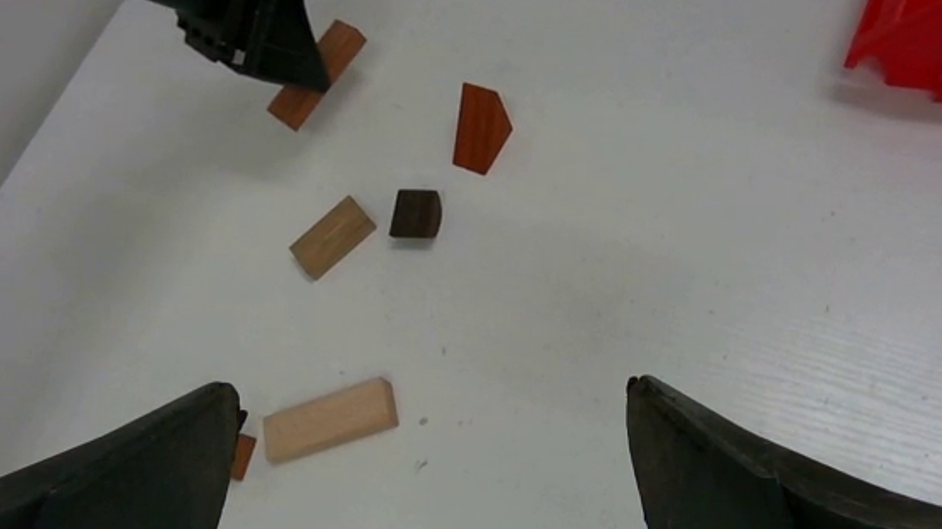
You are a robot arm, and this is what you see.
remaining fingertip advance to the red plastic bin at (929, 19)?
A) 0.391 m
B) 0.249 m
C) 0.616 m
B)

Which side of the fingers is the red plastic bin at (929, 19) on, and how far over?
A) left by 0.250 m
B) right by 0.250 m
B)

